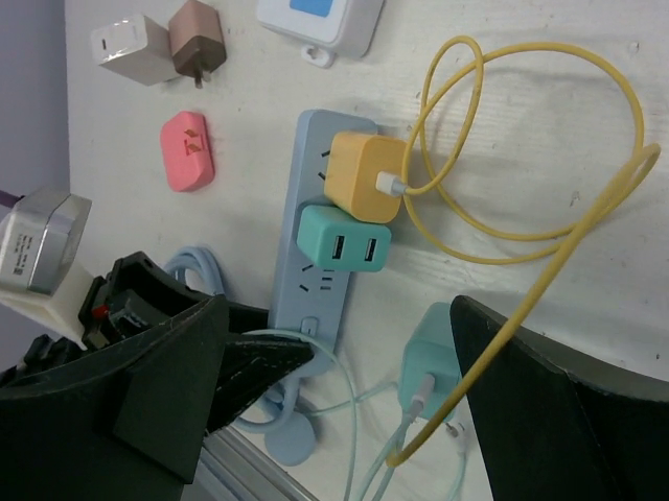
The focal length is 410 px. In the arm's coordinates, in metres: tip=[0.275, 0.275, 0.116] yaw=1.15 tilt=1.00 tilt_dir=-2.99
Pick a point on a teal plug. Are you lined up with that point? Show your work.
Teal plug: at (340, 242)
Where the gripper would land if lowered straight down: (462, 276)
Gap right in the picture ≈ -0.035 m
Gap up in the picture ≈ 0.020 m
Picture right, in the arm's axes = (cos(yaw), sin(yaw)) = (cos(1.15), sin(1.15)) = (0.408, 0.913)
Picture up, in the arm's axes = (-sin(yaw), cos(yaw)) = (-0.913, 0.408)
Move = gap right · picture right + gap up · picture up = -0.035 · (0.408, 0.913) + 0.020 · (-0.913, 0.408) = (-0.033, -0.024) m
New position = tip + move = (0.275, 0.275) + (-0.033, -0.024) = (0.242, 0.251) m
Length of the move = √((-0.033)² + (-0.024)²) = 0.041 m
Lined up (within 0.02 m)? 0.041 ≥ 0.02, so no
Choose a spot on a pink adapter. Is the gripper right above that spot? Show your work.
Pink adapter: at (184, 141)
Where the gripper would land if lowered straight down: (462, 276)
Gap right in the picture ≈ -0.245 m
Gap up in the picture ≈ 0.100 m
Picture right, in the arm's axes = (cos(yaw), sin(yaw)) = (cos(1.15), sin(1.15)) = (0.408, 0.913)
Picture up, in the arm's axes = (-sin(yaw), cos(yaw)) = (-0.913, 0.408)
Move = gap right · picture right + gap up · picture up = -0.245 · (0.408, 0.913) + 0.100 · (-0.913, 0.408) = (-0.191, -0.183) m
New position = tip + move = (0.275, 0.275) + (-0.191, -0.183) = (0.084, 0.092) m
Length of the move = √((-0.191)² + (-0.183)²) = 0.265 m
Lined up (within 0.02 m)? 0.265 ≥ 0.02, so no
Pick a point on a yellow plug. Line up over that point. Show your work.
Yellow plug: at (359, 156)
Where the gripper would land if lowered straight down: (462, 276)
Gap right in the picture ≈ -0.026 m
Gap up in the picture ≈ 0.062 m
Picture right, in the arm's axes = (cos(yaw), sin(yaw)) = (cos(1.15), sin(1.15)) = (0.408, 0.913)
Picture up, in the arm's axes = (-sin(yaw), cos(yaw)) = (-0.913, 0.408)
Move = gap right · picture right + gap up · picture up = -0.026 · (0.408, 0.913) + 0.062 · (-0.913, 0.408) = (-0.067, 0.002) m
New position = tip + move = (0.275, 0.275) + (-0.067, 0.002) = (0.208, 0.277) m
Length of the move = √((-0.067)² + 0.002²) = 0.067 m
Lined up already (within 0.02 m)? 0.067 ≥ 0.02, so no
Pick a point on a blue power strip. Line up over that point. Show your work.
Blue power strip: at (309, 292)
Where the gripper would land if lowered straight down: (462, 276)
Gap right in the picture ≈ -0.085 m
Gap up in the picture ≈ -0.014 m
Picture right, in the arm's axes = (cos(yaw), sin(yaw)) = (cos(1.15), sin(1.15)) = (0.408, 0.913)
Picture up, in the arm's axes = (-sin(yaw), cos(yaw)) = (-0.913, 0.408)
Move = gap right · picture right + gap up · picture up = -0.085 · (0.408, 0.913) + (-0.014) · (-0.913, 0.408) = (-0.022, -0.083) m
New position = tip + move = (0.275, 0.275) + (-0.022, -0.083) = (0.253, 0.192) m
Length of the move = √((-0.022)² + (-0.083)²) = 0.086 m
Lined up already (within 0.02 m)? 0.086 ≥ 0.02, so no
